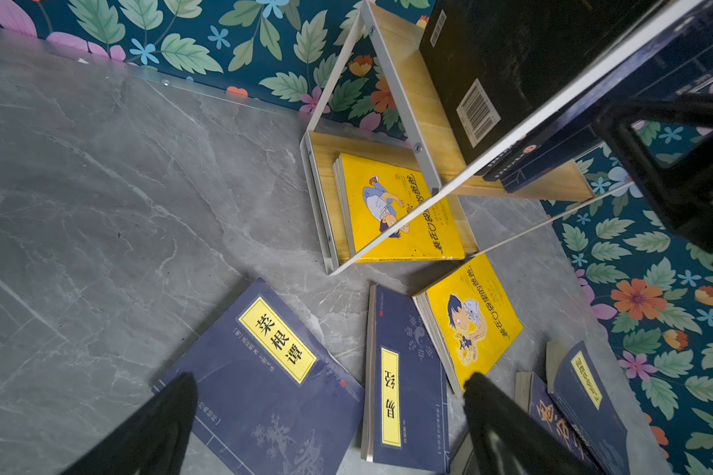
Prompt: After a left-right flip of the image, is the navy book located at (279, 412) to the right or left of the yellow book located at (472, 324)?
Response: right

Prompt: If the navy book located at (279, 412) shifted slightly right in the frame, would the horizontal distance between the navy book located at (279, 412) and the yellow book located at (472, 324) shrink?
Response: yes

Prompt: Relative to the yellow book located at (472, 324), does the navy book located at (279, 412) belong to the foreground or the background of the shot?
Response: the foreground

